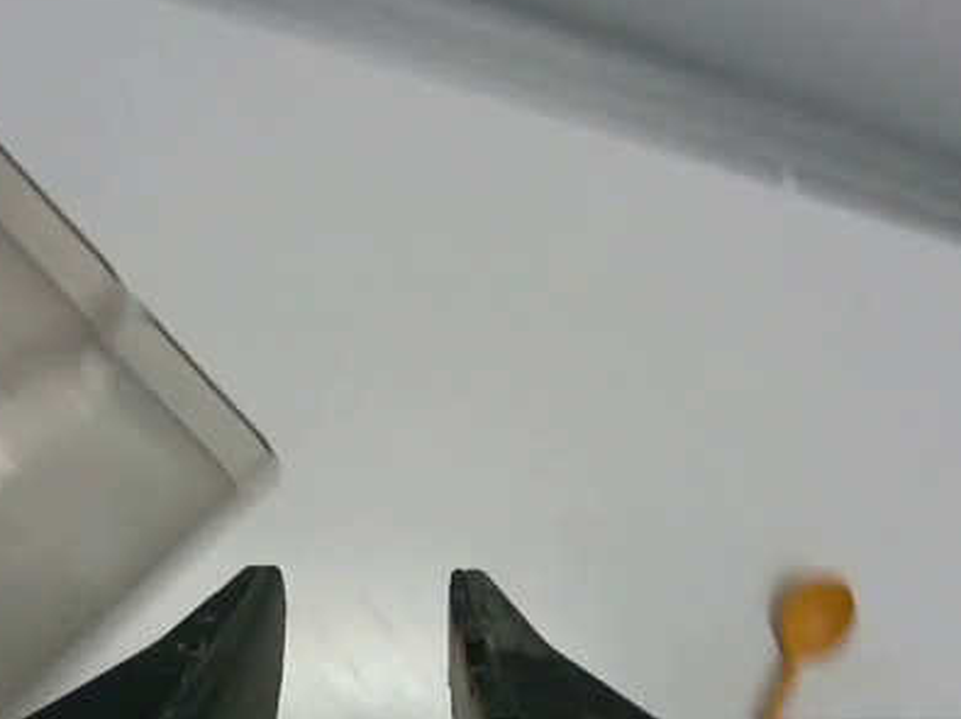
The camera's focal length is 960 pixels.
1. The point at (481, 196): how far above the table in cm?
~0.0 centimeters
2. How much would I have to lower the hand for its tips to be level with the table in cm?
~23.5 centimeters
